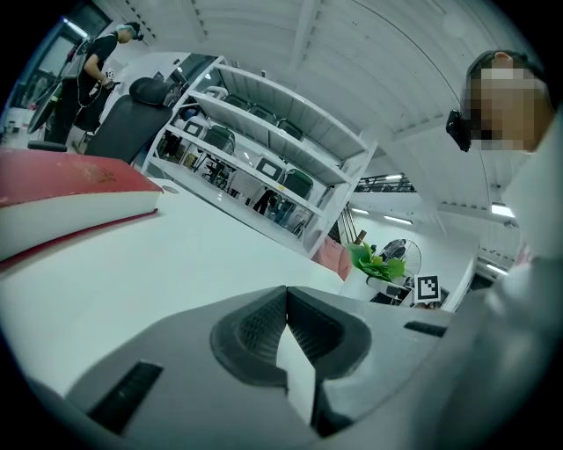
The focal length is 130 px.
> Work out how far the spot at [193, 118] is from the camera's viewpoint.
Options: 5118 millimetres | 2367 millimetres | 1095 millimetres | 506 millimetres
1095 millimetres
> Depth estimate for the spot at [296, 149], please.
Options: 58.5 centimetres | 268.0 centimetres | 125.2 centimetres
125.2 centimetres
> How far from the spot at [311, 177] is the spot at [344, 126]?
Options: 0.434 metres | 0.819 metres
0.819 metres
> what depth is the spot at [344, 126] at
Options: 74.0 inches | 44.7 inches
44.7 inches
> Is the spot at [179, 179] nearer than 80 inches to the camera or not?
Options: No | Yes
Yes
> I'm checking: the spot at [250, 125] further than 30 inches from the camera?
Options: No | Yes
Yes
